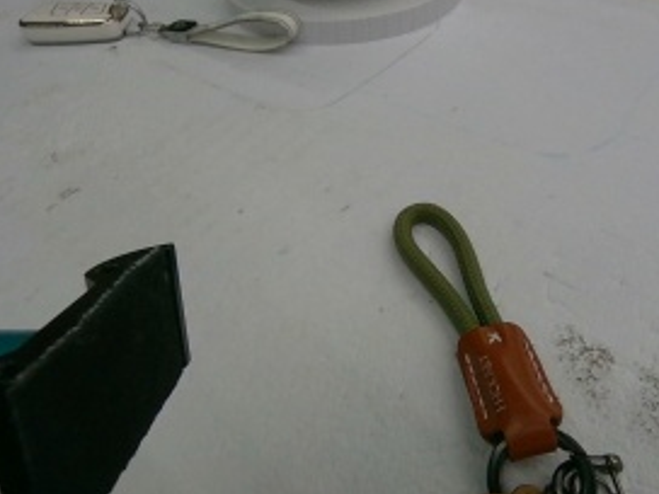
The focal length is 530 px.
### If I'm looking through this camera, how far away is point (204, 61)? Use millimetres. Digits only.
322

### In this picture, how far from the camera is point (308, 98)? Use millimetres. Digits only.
282

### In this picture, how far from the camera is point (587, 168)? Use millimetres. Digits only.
220

